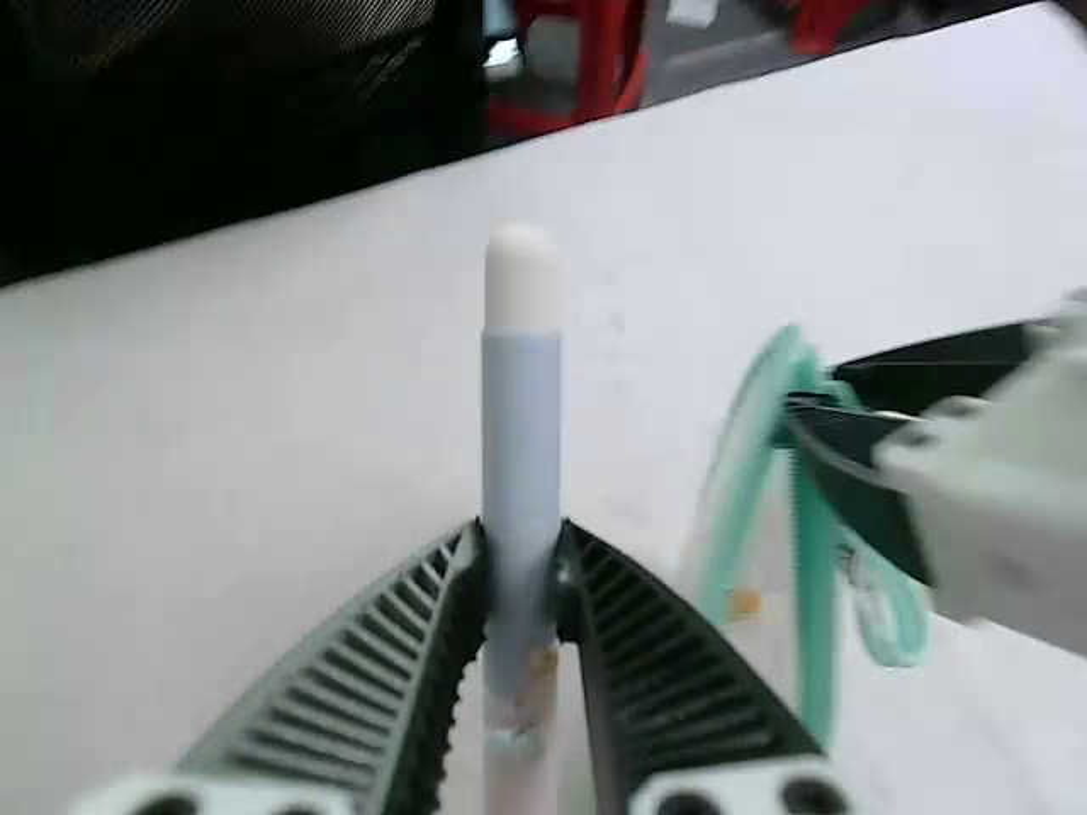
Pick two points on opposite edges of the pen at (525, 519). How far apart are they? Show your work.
Real span ~ 1.4 cm
Endpoints: (481, 519), (561, 519)
Apparent span = 561 - 481 = 80 px
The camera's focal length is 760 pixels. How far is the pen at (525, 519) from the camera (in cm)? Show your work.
Depth = focal length * real span / apparent span = 760 * 1.4 / 80 = 13.3 cm
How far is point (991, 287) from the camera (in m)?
0.505
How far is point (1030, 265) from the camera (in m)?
0.517
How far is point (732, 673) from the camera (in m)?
0.093
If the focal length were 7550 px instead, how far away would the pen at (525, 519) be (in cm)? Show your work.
Depth = focal length * real span / apparent span = 7550 * 1.4 / 80 = 132.1 cm
